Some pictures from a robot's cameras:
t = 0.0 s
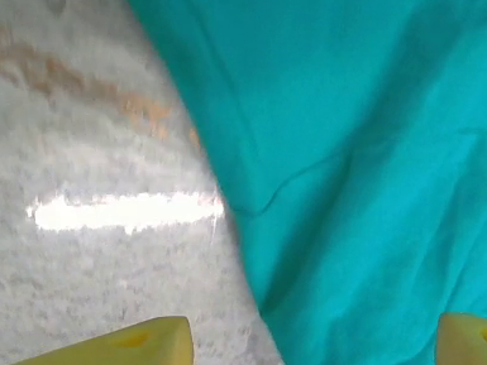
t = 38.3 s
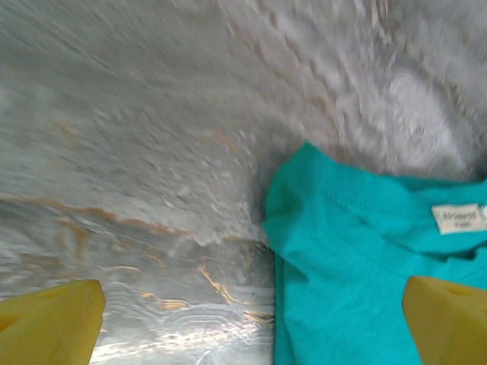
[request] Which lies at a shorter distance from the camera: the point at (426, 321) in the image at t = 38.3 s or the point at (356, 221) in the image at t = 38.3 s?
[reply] point at (426, 321) in the image at t = 38.3 s
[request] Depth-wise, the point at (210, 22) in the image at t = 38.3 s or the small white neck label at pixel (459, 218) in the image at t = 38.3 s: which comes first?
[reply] point at (210, 22) in the image at t = 38.3 s
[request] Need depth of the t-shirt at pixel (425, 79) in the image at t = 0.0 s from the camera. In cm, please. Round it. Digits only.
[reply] 15
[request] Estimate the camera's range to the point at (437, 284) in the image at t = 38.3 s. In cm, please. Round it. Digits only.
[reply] 8
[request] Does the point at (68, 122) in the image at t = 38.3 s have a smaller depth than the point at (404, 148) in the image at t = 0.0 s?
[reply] Yes
